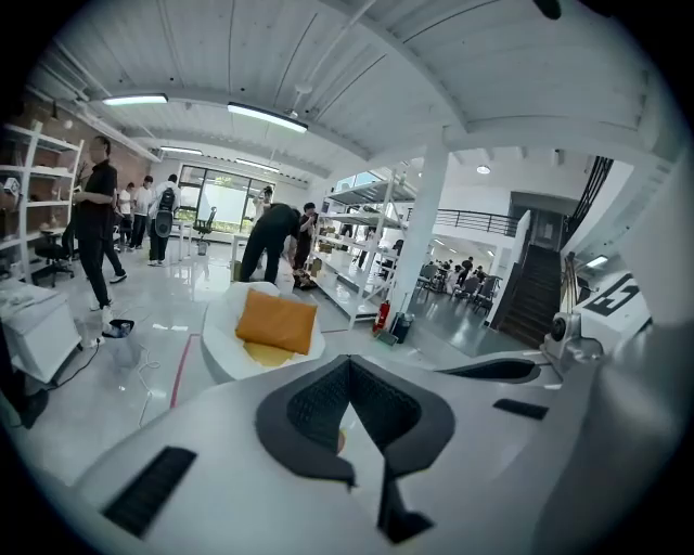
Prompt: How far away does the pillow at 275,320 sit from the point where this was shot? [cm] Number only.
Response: 105.7

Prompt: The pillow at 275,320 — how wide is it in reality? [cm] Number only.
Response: 35.0

